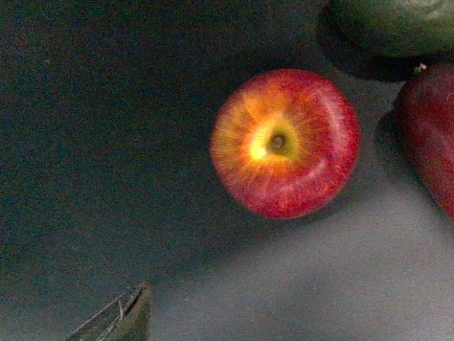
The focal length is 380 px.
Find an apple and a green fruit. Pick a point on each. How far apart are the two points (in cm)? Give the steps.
Apple: at (285, 139), depth ≈ 18.3 cm
Green fruit: at (392, 15), depth ≈ 19.3 cm
Gap across the image ≈ 8.5 cm
Depth gap = 19.3 − 18.3 = 1.0 cm
Total distance = √(gap across the image² + depth gap²) = √(8.5² + 1.0²) = 8.6 cm
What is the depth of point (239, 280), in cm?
25.1
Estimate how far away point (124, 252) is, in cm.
26.2
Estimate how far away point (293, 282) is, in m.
0.247
